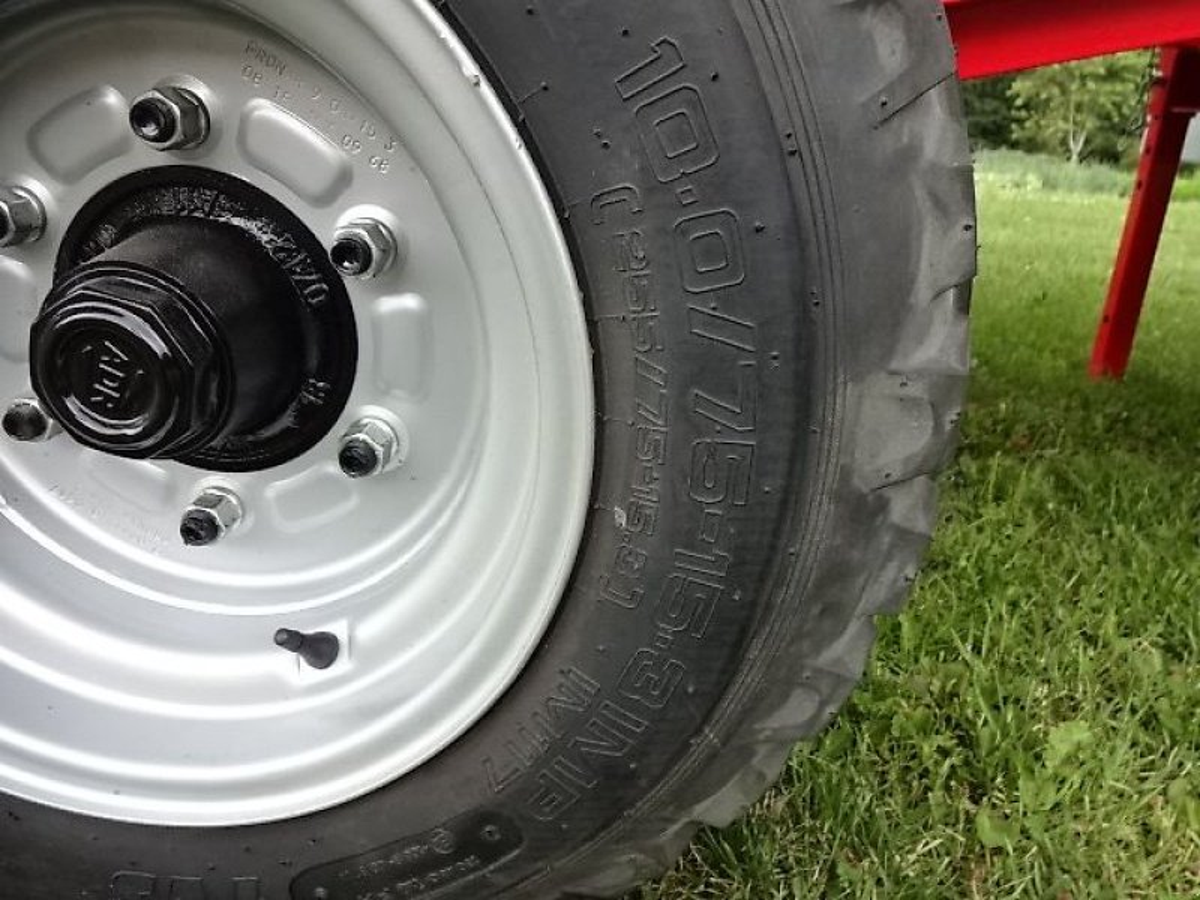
camera range to the lug nut at (170, 119) (centimeters) = 89.9
closest to lens, the point at (51, 543) or the point at (1107, 657) = point at (51, 543)
depth reading for the black hub cap (centimeters) = 87.6
the point at (459, 68) camera depth (centimeters) = 81.5
the point at (651, 665) depth estimate (centimeters) = 88.7
real distance the lug nut at (170, 119) to the point at (459, 68) (centimeters) = 16.9
line length the point at (51, 543) to the black hub cap at (192, 327) (centimeters) = 20.6
